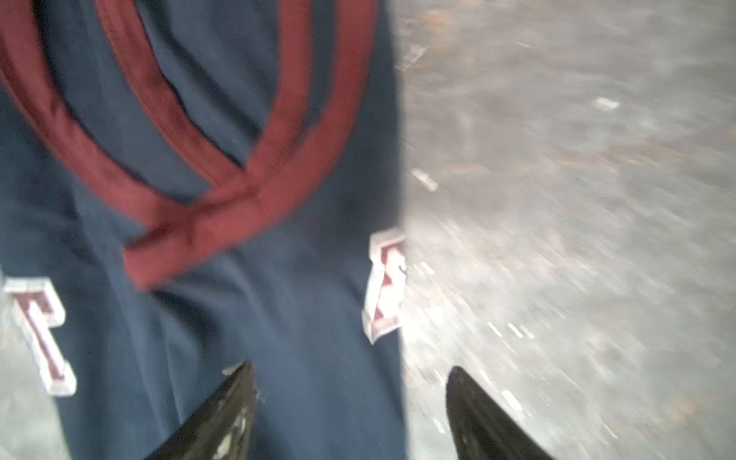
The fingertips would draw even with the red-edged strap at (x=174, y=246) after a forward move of 0.058 metres.
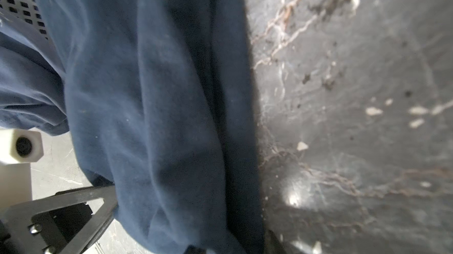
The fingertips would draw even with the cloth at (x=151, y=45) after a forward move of 0.022 metres.
